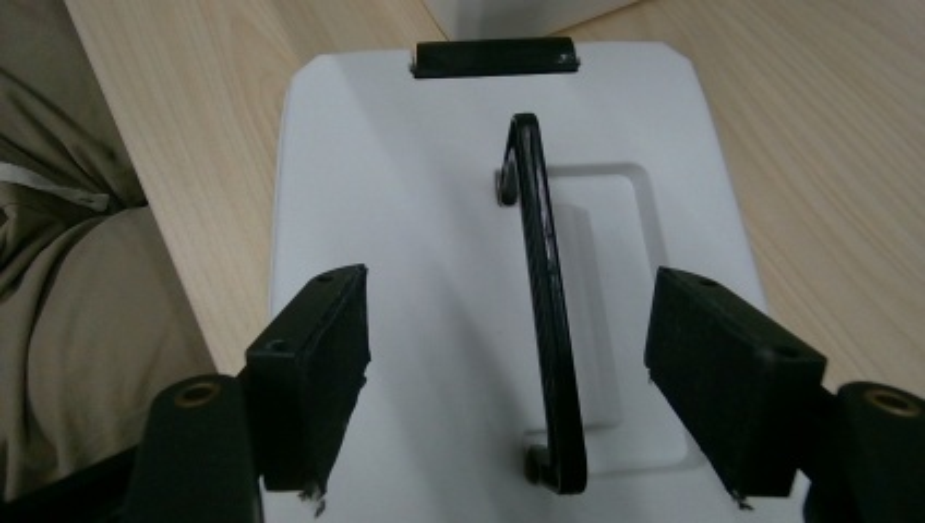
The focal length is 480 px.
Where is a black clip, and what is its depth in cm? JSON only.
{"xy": [494, 55], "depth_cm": 19.8}
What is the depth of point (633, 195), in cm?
18.6
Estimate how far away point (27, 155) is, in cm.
32.6
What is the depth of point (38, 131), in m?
0.328
